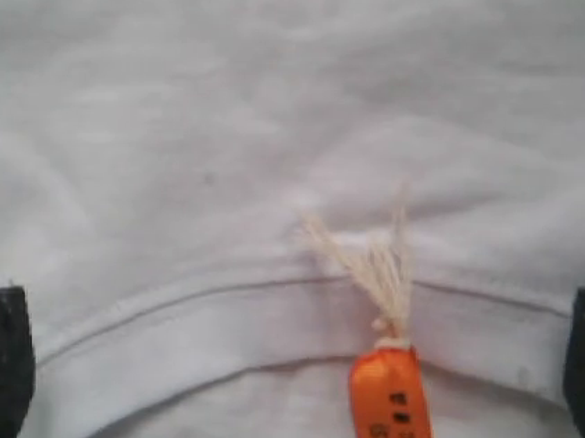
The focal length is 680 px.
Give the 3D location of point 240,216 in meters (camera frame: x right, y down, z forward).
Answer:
(-0.010, 0.000, 0.138)

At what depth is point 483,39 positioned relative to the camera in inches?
4.84

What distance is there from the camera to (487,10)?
0.398 ft

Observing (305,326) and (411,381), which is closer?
(411,381)

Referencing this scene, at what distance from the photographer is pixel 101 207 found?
0.14m

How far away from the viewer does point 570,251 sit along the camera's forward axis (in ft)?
0.44

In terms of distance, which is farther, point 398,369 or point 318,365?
point 318,365

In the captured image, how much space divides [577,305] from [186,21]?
0.282 feet

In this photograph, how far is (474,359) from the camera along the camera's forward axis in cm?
14.4

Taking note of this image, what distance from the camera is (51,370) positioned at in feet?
0.50

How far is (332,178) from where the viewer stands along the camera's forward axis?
13.4 cm

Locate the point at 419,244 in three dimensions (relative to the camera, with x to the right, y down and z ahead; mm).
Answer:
(25, 5, 137)

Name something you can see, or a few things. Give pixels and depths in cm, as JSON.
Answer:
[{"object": "orange neck tag", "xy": [394, 435], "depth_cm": 12.6}, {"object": "ribbed collar", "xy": [201, 333], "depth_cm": 14.7}]

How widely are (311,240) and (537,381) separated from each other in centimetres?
5.5

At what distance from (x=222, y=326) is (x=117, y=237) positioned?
29mm

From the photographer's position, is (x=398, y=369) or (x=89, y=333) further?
(x=89, y=333)

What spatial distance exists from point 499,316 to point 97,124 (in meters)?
0.09

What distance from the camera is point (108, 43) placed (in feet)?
0.42
